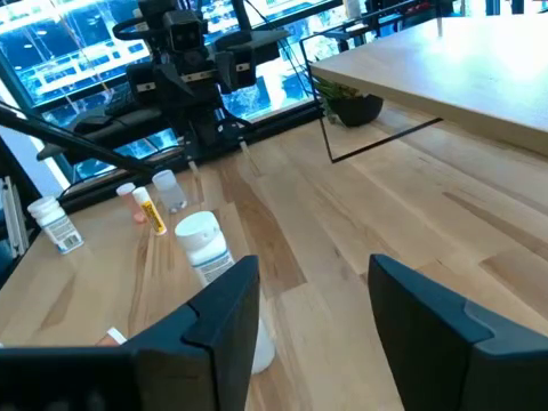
- sideways move needed to align with the white cap at (198, 228) in centimeters? Number only. Use signs: + is left.
= 9.0
- i need the depth for the white cap at (198, 228)
(in centimeters) Number only.
= 33.6
